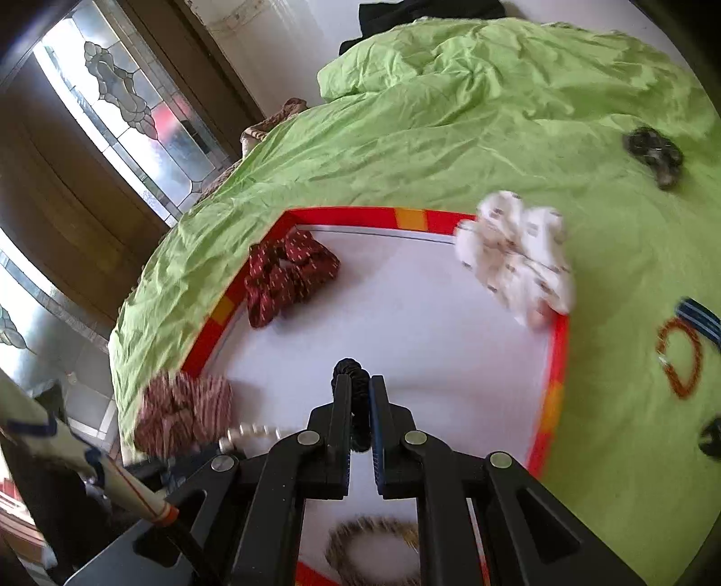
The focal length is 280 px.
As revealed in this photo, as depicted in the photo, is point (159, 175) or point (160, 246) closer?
point (160, 246)

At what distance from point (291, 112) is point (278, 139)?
210 mm

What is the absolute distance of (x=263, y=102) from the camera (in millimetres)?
854

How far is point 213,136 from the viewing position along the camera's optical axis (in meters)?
0.79

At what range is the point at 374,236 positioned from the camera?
0.24m

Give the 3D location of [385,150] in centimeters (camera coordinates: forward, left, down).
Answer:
(33.2, -4.2, -21.9)

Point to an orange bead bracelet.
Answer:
(680, 363)

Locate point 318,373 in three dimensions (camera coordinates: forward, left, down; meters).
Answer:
(0.187, 0.025, 0.042)

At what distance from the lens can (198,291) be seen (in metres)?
0.30

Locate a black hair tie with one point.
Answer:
[349,368]

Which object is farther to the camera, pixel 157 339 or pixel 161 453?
pixel 157 339

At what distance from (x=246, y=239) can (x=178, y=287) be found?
109mm

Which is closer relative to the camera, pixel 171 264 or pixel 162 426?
pixel 162 426

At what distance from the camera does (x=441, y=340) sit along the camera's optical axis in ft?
0.56

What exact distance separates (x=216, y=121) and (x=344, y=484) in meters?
1.16

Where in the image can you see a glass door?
[126, 117]

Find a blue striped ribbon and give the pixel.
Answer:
[703, 318]

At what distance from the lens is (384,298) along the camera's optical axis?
0.20 metres

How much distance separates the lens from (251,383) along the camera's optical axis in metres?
0.20

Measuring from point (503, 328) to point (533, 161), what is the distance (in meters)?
0.22

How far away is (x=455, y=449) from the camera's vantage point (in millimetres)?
132
